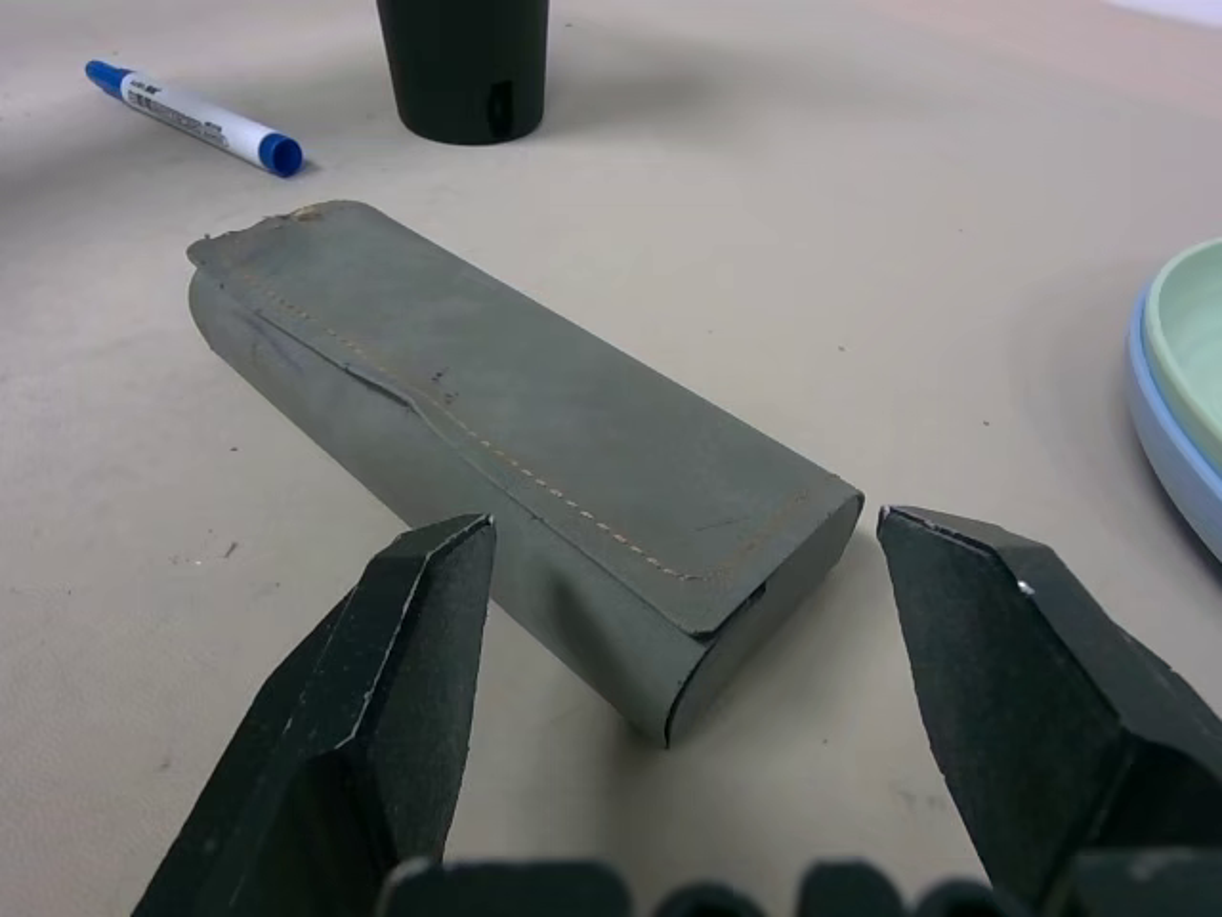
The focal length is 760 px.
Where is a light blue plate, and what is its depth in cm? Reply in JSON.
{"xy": [1190, 478], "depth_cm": 13.8}
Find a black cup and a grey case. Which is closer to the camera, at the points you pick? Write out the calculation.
Black cup: pixel (468, 58), depth: about 24.0 cm
Grey case: pixel (669, 533), depth: about 11.6 cm
Compare the depths: 11.6 < 24.0
Closer: grey case
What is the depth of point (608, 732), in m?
0.118
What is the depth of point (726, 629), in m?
0.107
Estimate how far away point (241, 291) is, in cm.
16.2
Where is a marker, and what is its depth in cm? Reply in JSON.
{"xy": [264, 148], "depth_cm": 23.2}
